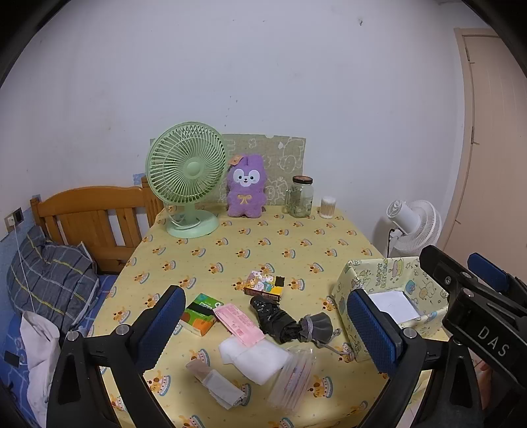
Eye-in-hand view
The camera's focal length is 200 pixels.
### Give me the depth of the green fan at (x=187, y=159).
Close to 42.9 cm.

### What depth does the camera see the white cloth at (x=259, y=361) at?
24.1 cm or so.

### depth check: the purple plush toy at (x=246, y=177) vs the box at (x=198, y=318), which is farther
The purple plush toy is the more distant one.

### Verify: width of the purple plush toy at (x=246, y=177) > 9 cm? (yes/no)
Yes.

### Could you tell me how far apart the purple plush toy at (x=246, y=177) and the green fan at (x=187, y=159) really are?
~26.9 cm

